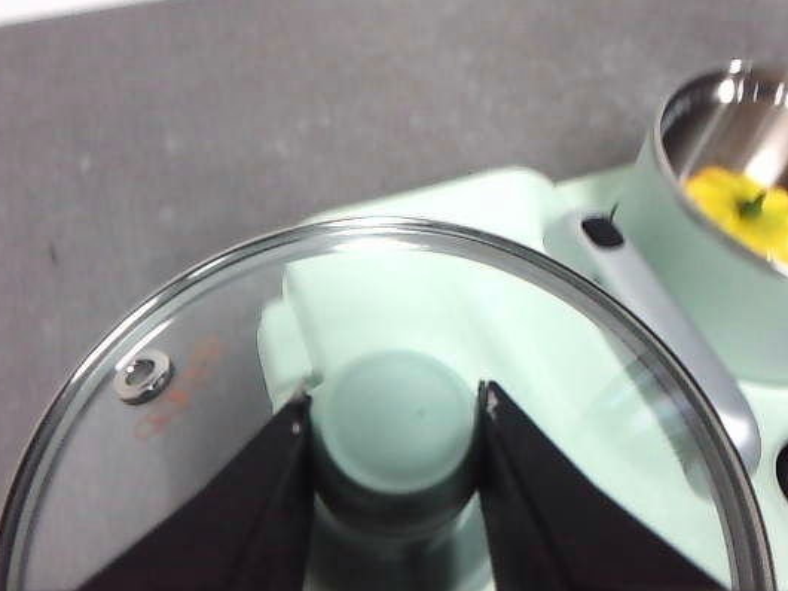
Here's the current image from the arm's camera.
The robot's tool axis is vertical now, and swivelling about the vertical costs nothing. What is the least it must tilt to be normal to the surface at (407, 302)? 4°
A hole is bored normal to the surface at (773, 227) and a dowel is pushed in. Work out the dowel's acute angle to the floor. 63°
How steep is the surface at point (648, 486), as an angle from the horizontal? 20°
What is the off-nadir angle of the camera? 34°
